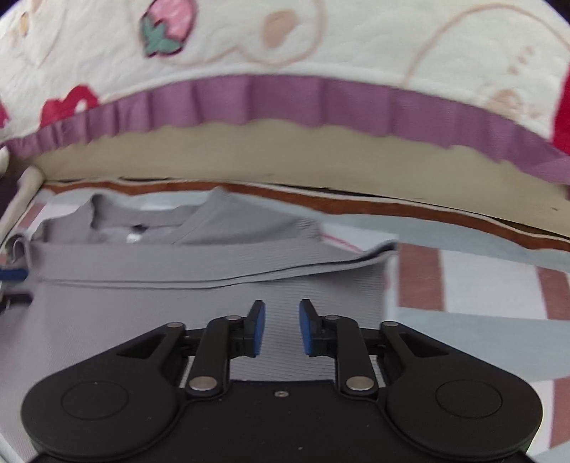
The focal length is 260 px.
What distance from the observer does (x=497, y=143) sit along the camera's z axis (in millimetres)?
154

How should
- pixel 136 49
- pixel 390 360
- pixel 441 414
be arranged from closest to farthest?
pixel 441 414
pixel 390 360
pixel 136 49

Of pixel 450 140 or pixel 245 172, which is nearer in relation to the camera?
pixel 450 140

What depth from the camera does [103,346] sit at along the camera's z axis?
0.16m

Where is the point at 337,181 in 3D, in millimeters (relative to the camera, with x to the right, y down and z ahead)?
(55, -68, 258)

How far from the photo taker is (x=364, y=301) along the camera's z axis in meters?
0.19

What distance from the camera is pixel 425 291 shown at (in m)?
0.20

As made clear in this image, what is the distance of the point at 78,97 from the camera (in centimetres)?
21.8

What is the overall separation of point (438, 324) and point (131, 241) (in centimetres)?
29.8

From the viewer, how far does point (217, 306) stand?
17.9 centimetres

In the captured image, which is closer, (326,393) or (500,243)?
(326,393)

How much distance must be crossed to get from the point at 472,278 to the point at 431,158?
0.376 feet

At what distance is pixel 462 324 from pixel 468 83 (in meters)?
0.19

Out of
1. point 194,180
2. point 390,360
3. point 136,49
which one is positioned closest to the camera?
point 390,360

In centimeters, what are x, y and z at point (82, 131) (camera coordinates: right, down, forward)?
(-26.7, -15.9, 25.7)

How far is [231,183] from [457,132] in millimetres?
236

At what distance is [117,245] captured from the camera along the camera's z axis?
0.24 metres

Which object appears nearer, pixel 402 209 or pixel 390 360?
pixel 390 360

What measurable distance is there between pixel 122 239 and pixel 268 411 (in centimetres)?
27.2

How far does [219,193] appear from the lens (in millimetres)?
256

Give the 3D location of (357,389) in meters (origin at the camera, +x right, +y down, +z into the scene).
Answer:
(0.018, 0.032, 0.054)

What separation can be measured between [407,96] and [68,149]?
0.46 meters

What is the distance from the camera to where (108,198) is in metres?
0.30
